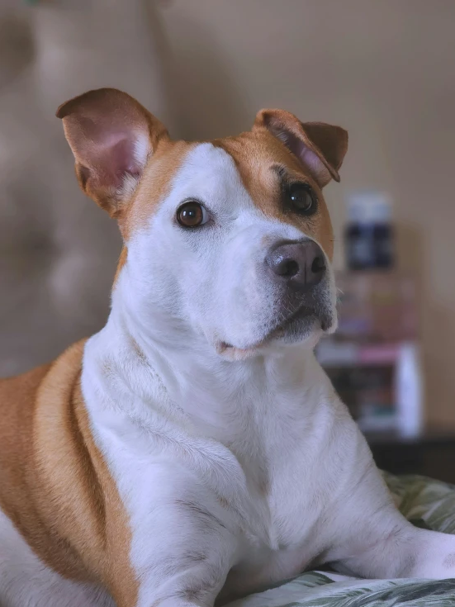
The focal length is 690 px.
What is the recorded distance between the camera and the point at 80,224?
6.95ft

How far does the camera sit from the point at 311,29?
320 centimetres

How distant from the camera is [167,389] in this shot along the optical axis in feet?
3.61

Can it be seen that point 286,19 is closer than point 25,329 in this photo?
No

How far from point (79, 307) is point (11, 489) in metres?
0.99

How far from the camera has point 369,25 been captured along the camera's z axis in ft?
10.6

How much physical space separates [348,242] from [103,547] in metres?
2.25

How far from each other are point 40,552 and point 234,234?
0.60 m

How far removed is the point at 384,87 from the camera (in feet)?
10.7

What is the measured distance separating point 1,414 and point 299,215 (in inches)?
25.8

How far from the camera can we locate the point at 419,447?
2.89 metres

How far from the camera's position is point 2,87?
2112 millimetres

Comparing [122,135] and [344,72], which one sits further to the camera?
[344,72]

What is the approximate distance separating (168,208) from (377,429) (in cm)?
213

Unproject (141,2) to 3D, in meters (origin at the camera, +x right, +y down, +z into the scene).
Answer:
(-0.29, -1.01, 2.31)

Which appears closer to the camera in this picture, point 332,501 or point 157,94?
point 332,501

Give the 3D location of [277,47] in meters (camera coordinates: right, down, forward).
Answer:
(0.23, -1.18, 3.19)

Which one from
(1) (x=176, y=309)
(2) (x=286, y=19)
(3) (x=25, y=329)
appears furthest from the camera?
(2) (x=286, y=19)

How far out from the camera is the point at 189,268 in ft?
3.50

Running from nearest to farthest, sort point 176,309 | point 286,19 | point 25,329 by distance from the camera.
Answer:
point 176,309, point 25,329, point 286,19

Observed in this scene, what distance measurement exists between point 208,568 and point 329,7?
9.42 feet

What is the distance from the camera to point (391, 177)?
3.30 metres

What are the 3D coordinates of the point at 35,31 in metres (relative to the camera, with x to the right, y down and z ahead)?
(-0.61, -0.86, 2.19)
